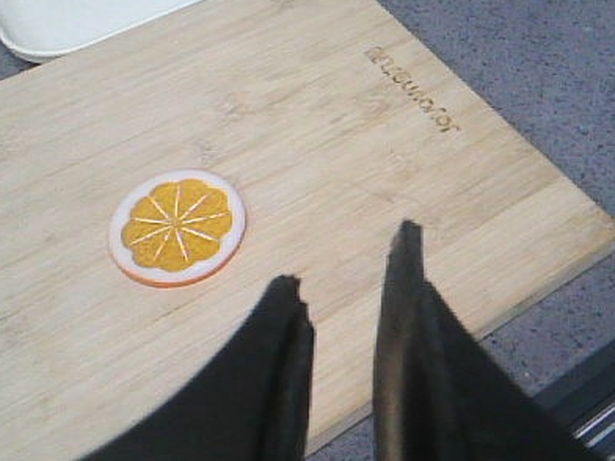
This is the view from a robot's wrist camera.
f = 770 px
- Between the spot at 560,366 and the spot at 330,446, what's the distance in millimeters? Answer in JSON.
- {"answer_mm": 95}
- What's the depth to the spot at 560,366 in millimeters? Answer in JSON.
- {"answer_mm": 303}
- Say the depth of the spot at 330,446. Answer in millimeters. Answer in JSON.
- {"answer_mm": 292}
- Compare the depth of the spot at 462,14 and the spot at 250,264; which is closer to the camera? Answer in JSON.
- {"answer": "spot at 250,264"}
- i need the depth for the spot at 11,262
Answer in millimeters. Answer in JSON.
- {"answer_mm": 330}
- please estimate depth for the spot at 0,330
Answer in millimeters. Answer in JSON.
- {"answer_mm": 313}
